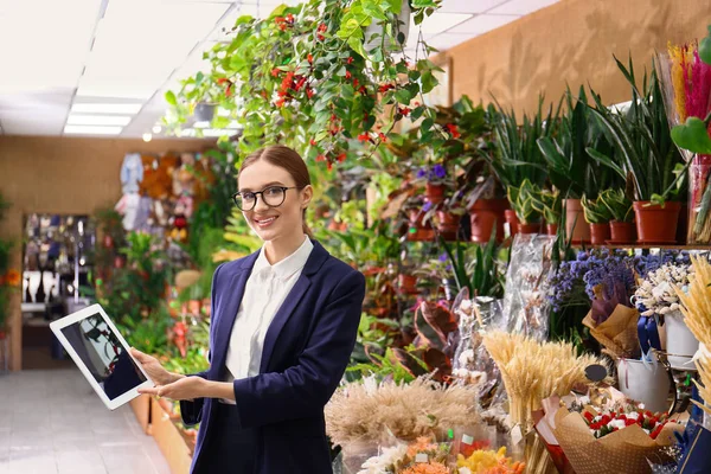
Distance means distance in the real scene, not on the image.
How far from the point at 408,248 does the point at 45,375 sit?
6916 millimetres

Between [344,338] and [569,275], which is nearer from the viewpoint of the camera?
[344,338]

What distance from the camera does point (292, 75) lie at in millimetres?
3537

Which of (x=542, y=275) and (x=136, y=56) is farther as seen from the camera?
(x=136, y=56)

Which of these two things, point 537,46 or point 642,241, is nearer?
point 642,241

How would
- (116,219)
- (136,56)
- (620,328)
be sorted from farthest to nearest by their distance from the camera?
(116,219) > (136,56) > (620,328)

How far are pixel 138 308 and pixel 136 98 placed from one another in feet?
9.84

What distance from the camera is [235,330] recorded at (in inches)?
86.1

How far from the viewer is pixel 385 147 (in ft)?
16.6

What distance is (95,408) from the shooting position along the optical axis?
888cm

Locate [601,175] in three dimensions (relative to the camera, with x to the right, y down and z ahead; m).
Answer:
(0.99, -0.25, 3.60)

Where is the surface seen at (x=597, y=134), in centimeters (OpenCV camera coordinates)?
(96, -41, 356)

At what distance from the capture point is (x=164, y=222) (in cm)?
1150

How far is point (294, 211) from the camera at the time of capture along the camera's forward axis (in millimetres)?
2193

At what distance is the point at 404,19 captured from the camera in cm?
337

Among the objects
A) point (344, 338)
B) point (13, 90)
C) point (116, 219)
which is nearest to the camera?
point (344, 338)

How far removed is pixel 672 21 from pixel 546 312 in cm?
148

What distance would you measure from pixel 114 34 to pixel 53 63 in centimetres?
115

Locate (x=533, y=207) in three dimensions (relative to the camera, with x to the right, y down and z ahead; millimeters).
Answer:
(766, -125, 3850)

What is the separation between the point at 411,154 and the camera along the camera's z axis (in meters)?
5.00

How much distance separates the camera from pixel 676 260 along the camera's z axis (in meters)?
3.25

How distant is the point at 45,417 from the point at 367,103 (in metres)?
6.14

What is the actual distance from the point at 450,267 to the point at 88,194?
816 centimetres
